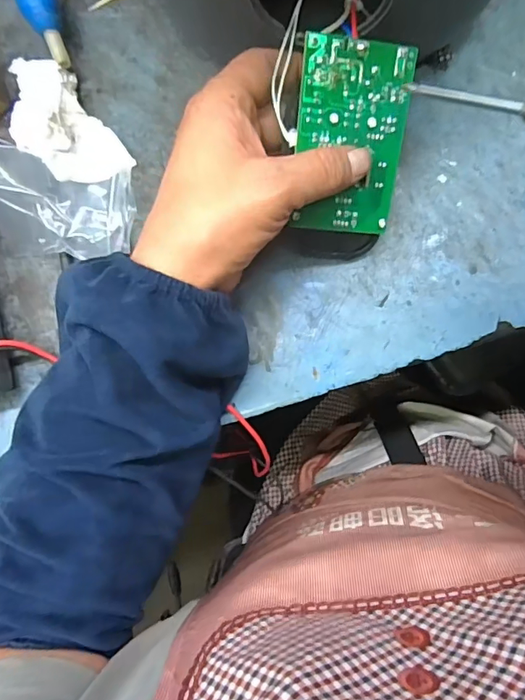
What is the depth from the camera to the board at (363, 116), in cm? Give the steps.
Opposite edges: (364, 38), (344, 233)
Actual span across the view ≈ 11.0 cm
Span in the image = √((364 - 344)² + (233 - 38)²) = 196 px
Focal length ≈ 480 px
Depth = focal length × actual span / span in the image = 480 × 11.0 / 196 = 26.9 cm
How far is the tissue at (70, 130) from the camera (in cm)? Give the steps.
Opposite edges: (14, 60), (105, 181)
Actual span across the view ≈ 10.0 cm
Span in the image = √((105 - 14)² + (181 - 60)²) = 151 px
Depth = focal length × actual span / span in the image = 480 × 10.0 / 151 = 31.8 cm
